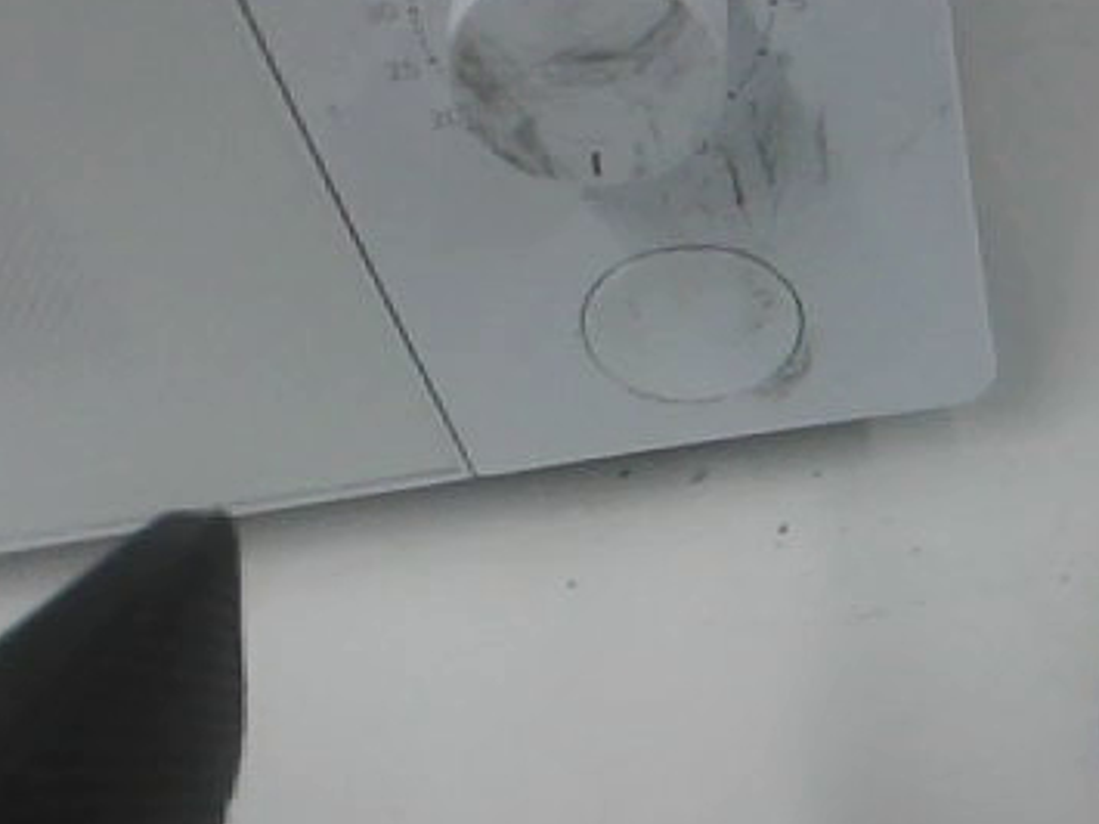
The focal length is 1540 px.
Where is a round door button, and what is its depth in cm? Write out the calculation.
Position in the image: (682, 323)
Endpoints: (583, 325), (803, 325)
Apparent size = 803 - 583 = 220 px
True size ≈ 3.5 cm
Depth = focal length × true size / apparent size = 1540 × 3.5 / 220 = 24.5 cm
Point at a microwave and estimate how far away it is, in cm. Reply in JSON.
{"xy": [317, 7], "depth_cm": 20.8}
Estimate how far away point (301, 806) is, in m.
0.253
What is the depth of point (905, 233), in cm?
23.5
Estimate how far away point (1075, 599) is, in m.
0.246
